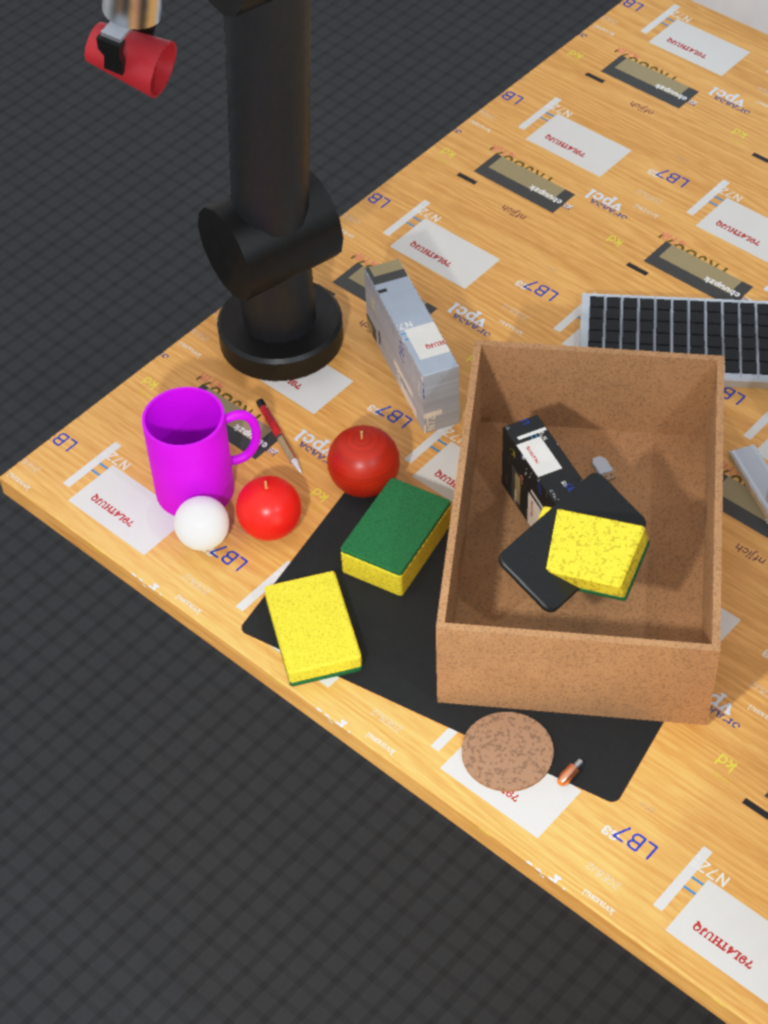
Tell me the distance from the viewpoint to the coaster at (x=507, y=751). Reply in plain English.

The estimated depth of the coaster at (x=507, y=751) from the camera is 5.8 ft.

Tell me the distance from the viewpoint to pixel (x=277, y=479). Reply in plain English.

The estimated depth of pixel (x=277, y=479) from the camera is 6.4 ft.

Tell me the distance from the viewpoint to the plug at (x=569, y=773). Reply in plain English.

The estimated depth of the plug at (x=569, y=773) from the camera is 5.8 ft.

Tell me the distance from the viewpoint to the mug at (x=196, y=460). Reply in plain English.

The estimated depth of the mug at (x=196, y=460) from the camera is 6.3 ft.

